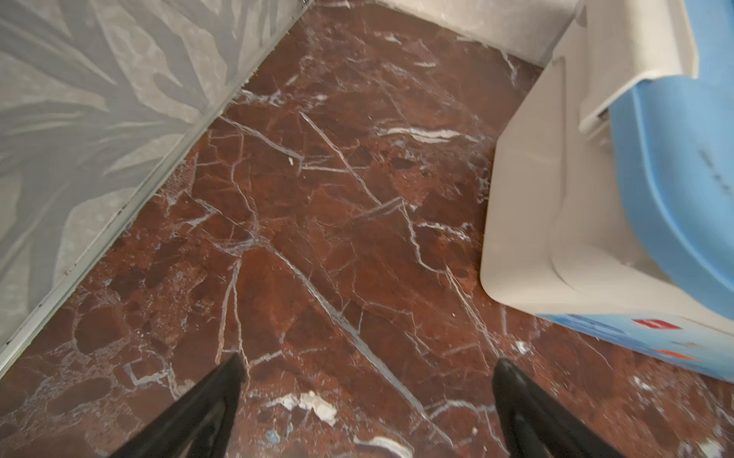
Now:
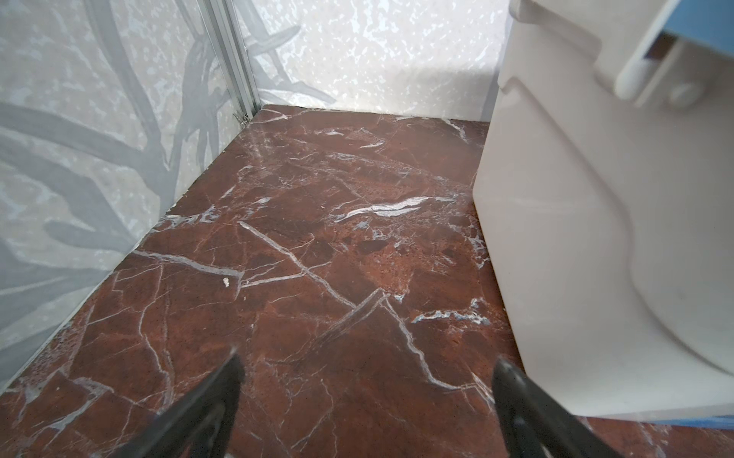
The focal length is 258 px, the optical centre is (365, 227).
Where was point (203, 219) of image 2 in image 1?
[272, 101]
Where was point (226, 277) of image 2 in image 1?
[291, 157]
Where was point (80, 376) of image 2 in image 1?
[198, 198]
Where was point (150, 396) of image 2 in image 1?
[244, 222]
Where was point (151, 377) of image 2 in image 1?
[244, 211]
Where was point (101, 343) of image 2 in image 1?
[207, 180]
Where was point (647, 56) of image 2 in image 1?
[599, 116]
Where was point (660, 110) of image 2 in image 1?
[602, 145]
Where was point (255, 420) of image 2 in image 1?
[309, 253]
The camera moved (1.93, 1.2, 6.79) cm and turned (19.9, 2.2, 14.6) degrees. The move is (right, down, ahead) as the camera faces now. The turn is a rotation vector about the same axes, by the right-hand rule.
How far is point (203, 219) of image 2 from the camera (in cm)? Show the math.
In image 1: (272, 101)
Lens distortion: small, but non-square pixels can throw off triangulation
Depth by eye ≈ 25.1 cm
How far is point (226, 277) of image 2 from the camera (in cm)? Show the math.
In image 1: (291, 157)
Lens distortion: small
Corrected for the turn = (291, 157) rotated by (-19.9, -2.2, -14.6) degrees = (278, 269)
Disparity in x = 278 - 226 = 52 px
Pixels from centre = 278 - 365 = -87 px
Depth = (focal length × move right - pixels from centre × move ahead) / disparity = (258 × 1.93 - (-87) × 6.79) / 52 = (497.94 - (-590.73)) / 52 = 1088.67 / 52 = 20.9 cm
